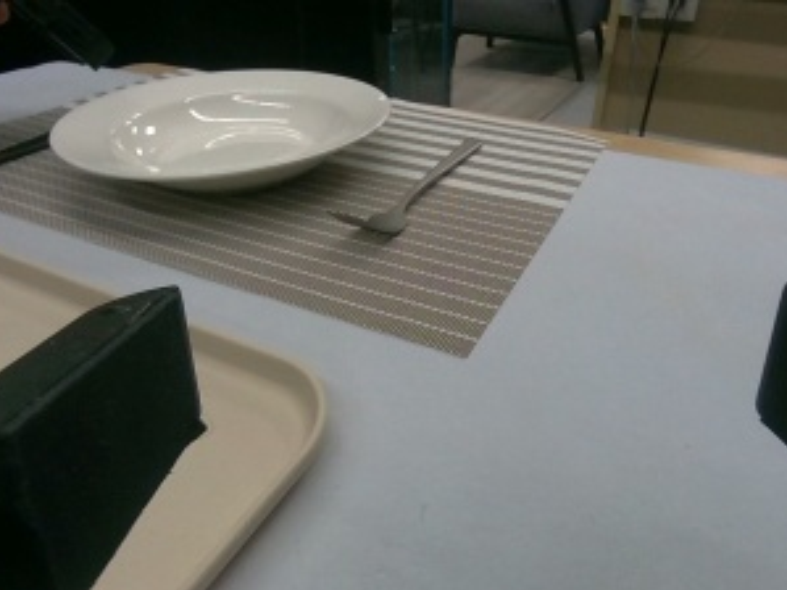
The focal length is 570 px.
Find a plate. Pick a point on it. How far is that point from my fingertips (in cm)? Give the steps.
Where the fingertips would meet: pixel (481, 349), depth ≈ 11.2 cm
Plate: pixel (222, 125), depth ≈ 43.2 cm
Ahead = object depth - fingertip depth = 43.2 - 11.2 = 32.0 cm
Right of the fingertips ≈ -17.1 cm
Down from the fingertips ≈ -15.1 cm
Distance = √(ahead² + right² + down²) = √(32.0² + (-17.1)² + (-15.1)²) = 39.3 cm
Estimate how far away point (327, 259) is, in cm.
30.0
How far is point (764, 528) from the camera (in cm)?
17.3
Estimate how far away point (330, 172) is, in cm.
38.9
